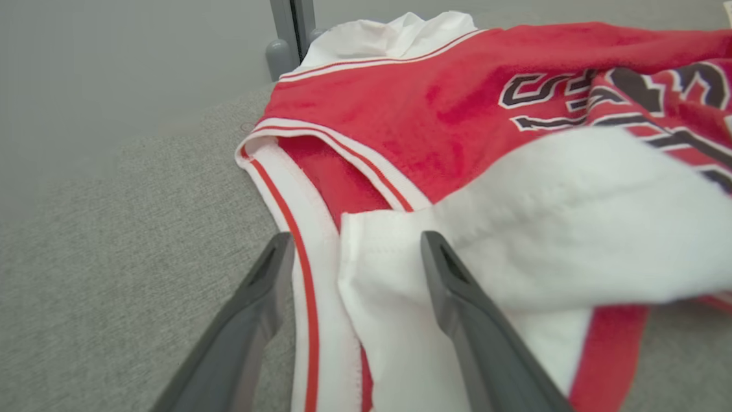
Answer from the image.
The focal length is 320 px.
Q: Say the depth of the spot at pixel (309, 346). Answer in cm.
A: Somewhere near 10.5cm.
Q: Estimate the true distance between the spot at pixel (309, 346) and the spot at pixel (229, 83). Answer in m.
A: Approximately 0.493m.
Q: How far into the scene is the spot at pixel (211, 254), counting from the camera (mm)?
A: Close to 129mm.
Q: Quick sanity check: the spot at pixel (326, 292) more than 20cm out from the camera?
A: no
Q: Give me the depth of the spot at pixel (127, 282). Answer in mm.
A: The camera is 122mm from the spot at pixel (127, 282).
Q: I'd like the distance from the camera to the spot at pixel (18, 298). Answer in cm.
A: Its depth is about 11.8cm.
